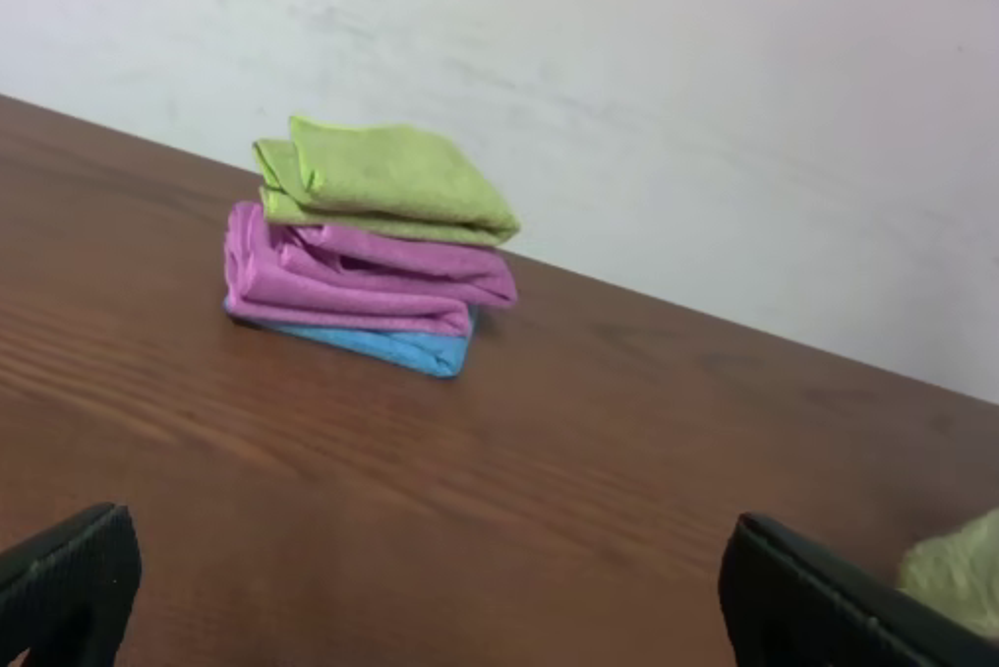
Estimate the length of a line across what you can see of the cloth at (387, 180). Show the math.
Physical span ~ 14.9 cm
Opposite edges: (262, 170), (495, 190)
Apparent span = sqrt((495 - 262)**2 + (190 - 170)**2) = 234 px
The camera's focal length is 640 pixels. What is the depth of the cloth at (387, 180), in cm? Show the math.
Distance from the camera = focal length * physical span / apparent span = 640 * 14.9 / 234 = 40.8 cm
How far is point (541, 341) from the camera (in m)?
0.497
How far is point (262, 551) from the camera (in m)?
0.271
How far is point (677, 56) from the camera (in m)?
0.559
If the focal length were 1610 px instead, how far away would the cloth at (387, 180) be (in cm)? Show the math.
Distance from the camera = focal length * physical span / apparent span = 1610 * 14.9 / 234 = 102.5 cm
